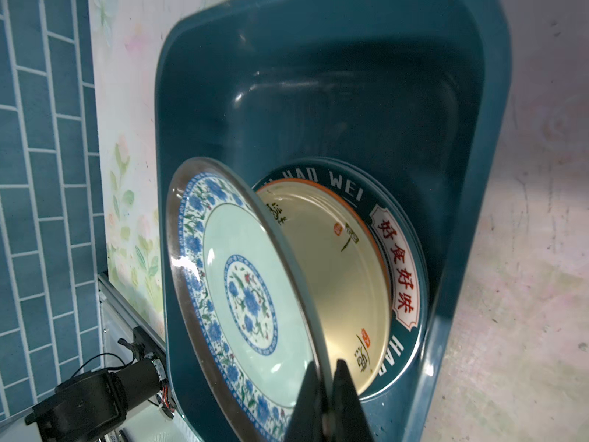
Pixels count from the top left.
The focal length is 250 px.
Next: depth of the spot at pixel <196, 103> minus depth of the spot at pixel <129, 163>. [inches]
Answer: -8.9 inches
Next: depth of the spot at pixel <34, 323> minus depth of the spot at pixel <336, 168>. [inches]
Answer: 17.1 inches
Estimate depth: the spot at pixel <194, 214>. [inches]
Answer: 6.7 inches
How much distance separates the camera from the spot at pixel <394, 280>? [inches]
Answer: 6.3 inches
